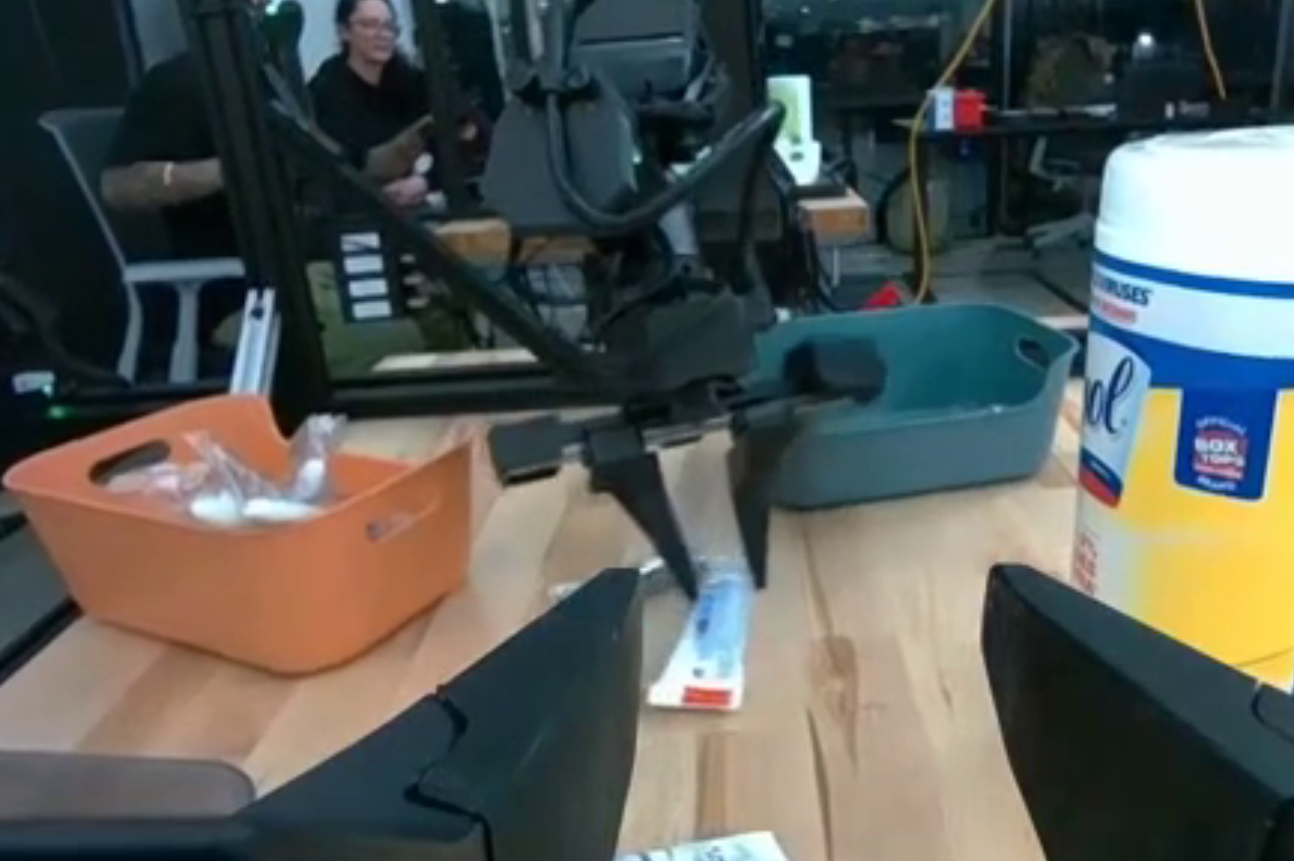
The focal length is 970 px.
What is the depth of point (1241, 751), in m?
0.065
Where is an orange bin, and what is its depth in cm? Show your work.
Pixel: (279, 596)
Edge pixels: (8, 476), (466, 579)
Size in pixels = sqrt((466 - 8)^2 + (579 - 476)^2) = 469 px
Real size ≈ 21.9 cm
Depth = focal length * real size / size in pixels = 970 * 21.9 / 469 = 45.3 cm
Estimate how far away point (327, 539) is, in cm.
40.9
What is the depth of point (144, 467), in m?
0.496
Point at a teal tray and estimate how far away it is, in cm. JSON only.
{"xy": [957, 429], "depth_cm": 56.6}
